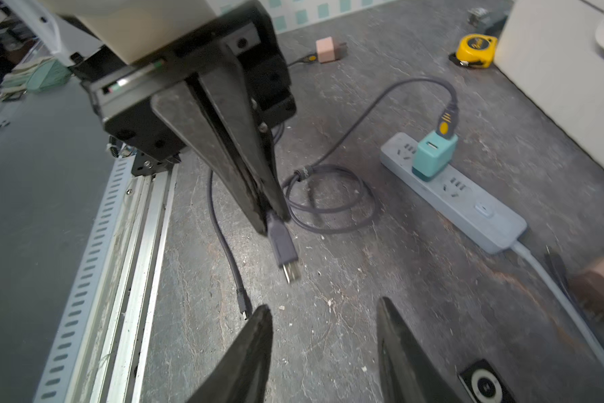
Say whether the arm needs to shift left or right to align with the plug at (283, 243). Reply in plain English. Going by the photo, left.
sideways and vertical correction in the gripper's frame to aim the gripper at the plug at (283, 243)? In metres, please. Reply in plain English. The gripper should go 0.017 m left and 0.023 m up.
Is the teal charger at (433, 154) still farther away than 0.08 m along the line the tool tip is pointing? yes
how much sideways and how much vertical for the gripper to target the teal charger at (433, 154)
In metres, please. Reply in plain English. Translate 0.118 m right and 0.015 m up.
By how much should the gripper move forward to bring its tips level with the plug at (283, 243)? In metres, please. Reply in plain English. Roughly 0.020 m ahead of the tips.
